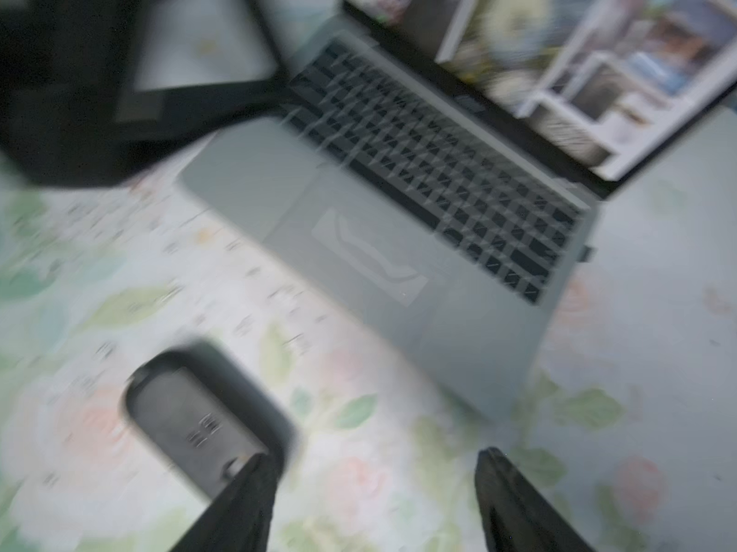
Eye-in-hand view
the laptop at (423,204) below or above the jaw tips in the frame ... above
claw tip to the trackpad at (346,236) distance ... 19 cm
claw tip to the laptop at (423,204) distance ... 22 cm
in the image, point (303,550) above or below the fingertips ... below
